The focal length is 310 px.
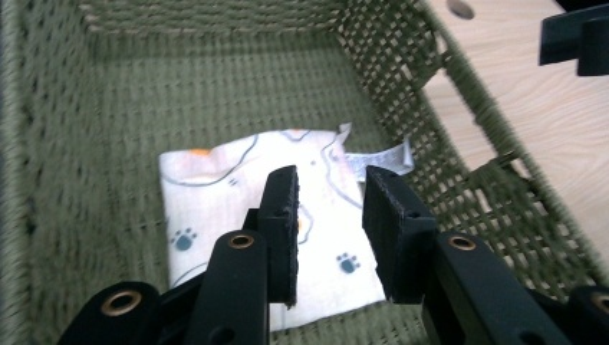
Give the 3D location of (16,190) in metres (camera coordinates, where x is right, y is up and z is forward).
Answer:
(-0.106, -0.006, 0.113)

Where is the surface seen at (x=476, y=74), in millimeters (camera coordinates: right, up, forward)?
(118, 68, 214)

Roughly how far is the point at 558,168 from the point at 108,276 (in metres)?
0.468

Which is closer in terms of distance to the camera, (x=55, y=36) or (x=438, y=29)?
(x=55, y=36)

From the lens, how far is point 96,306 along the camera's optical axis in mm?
54

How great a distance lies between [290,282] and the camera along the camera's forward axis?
0.078 metres

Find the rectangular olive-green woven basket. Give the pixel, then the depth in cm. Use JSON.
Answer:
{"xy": [431, 108], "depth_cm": 25.8}

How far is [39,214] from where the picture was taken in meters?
0.123

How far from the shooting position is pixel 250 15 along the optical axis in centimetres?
32.0

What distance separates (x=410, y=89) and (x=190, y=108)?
19.6 cm

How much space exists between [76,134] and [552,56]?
0.276 metres

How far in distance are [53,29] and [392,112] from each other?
26.6cm

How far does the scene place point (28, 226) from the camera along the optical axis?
0.113m

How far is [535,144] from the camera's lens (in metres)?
0.382

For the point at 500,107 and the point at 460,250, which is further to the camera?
the point at 500,107

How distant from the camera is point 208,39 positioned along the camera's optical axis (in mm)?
320

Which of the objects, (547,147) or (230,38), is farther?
(547,147)

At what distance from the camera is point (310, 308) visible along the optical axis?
21.8 cm
